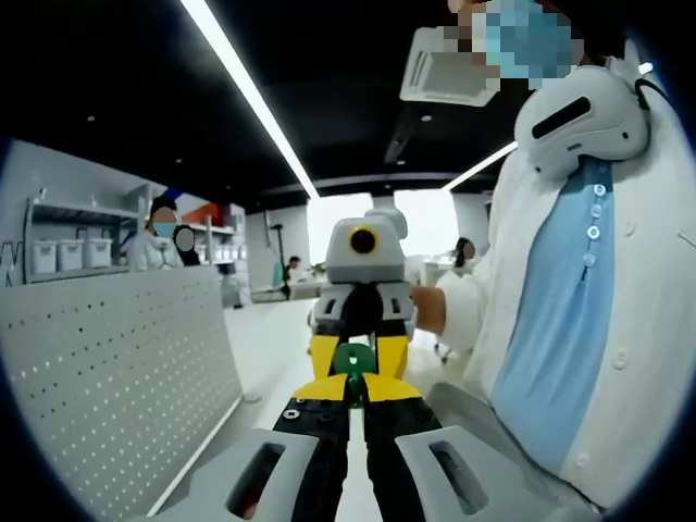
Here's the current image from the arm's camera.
Need the farther of the white tabletop seen at (266, 348) and the spot at (367, 98) from the camera. spot at (367, 98)
Judge whether the small green hook assembly seen at (352, 358) lies more than 5 cm away from the camera. yes
Tell me the distance from the viewpoint to the spot at (234, 102). (in centimeters) 179.6
Is the spot at (374, 119) at less than 100 cm from the camera? no
